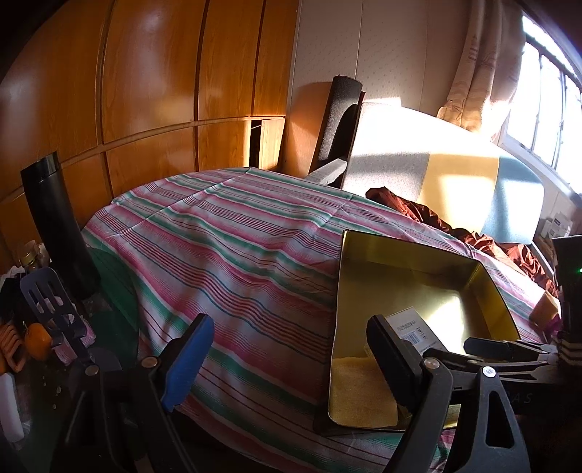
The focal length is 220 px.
Input: What distance is the spot at pixel (259, 134) from the camera at (centimeters)?
Output: 104.2
Input: I'd like the distance from the camera to the spot at pixel (380, 360). (Unit: centimeters)
Output: 8.7
Input: Can you tell how far the spot at pixel (231, 219) is from the camera (centimeters)?
Output: 43.3
Input: Given the spot at pixel (340, 201) and the spot at pixel (212, 260), return the one farther from the camera.
Output: spot at pixel (340, 201)
